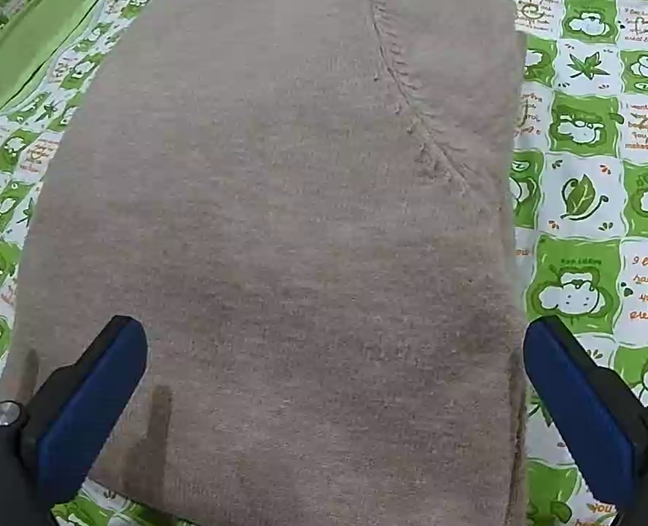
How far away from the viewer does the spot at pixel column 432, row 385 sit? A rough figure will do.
Close to 5 in.
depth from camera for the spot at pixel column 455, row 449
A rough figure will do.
Approximately 5 in.
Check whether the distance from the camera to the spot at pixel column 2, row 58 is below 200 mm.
no
